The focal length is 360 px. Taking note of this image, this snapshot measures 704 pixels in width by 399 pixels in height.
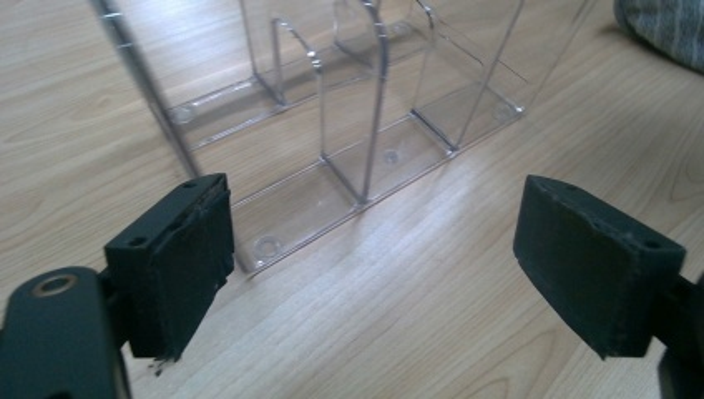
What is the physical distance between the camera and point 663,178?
0.26 m

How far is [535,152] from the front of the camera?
0.26 m

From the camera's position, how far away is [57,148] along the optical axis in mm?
233

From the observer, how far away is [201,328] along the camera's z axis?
0.598 feet

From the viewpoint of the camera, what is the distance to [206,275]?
86mm

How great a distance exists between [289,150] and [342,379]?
0.14 m

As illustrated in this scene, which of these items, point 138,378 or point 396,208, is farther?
point 396,208

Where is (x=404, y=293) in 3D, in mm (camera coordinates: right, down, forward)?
(29, 52, 199)

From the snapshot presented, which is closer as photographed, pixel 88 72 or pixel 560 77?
pixel 88 72

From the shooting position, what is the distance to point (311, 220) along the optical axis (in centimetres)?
21.9

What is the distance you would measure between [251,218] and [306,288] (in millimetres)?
55

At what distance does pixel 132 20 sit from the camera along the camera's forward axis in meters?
0.31

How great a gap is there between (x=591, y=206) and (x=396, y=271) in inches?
5.23

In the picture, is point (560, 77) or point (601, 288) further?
point (560, 77)

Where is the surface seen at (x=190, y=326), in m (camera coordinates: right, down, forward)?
(-0.036, 0.028, 0.079)

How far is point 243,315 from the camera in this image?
0.614 feet

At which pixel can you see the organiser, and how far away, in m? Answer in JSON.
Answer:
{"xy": [366, 158], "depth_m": 0.247}

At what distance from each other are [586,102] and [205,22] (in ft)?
1.08
